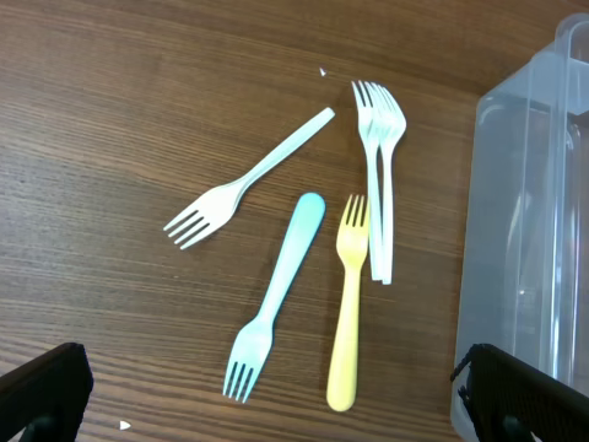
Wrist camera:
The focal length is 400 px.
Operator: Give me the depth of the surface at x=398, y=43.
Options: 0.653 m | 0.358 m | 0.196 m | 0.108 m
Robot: 0.358 m
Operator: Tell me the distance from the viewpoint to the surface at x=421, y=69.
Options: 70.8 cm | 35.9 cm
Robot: 35.9 cm
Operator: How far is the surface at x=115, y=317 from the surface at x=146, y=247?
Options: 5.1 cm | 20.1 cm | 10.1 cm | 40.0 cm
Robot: 5.1 cm
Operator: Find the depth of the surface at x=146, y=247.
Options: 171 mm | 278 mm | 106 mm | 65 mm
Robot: 278 mm
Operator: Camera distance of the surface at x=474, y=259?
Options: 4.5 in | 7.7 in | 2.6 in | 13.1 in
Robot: 13.1 in
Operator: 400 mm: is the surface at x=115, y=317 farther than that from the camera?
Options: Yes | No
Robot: No
